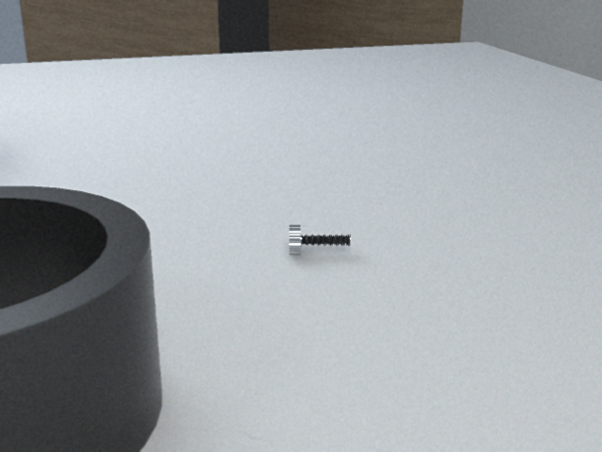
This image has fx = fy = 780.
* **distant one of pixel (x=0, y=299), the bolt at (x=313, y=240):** The bolt at (x=313, y=240)
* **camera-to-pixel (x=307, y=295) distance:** 11in
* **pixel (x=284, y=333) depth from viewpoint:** 10in
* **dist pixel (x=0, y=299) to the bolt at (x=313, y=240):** 5in
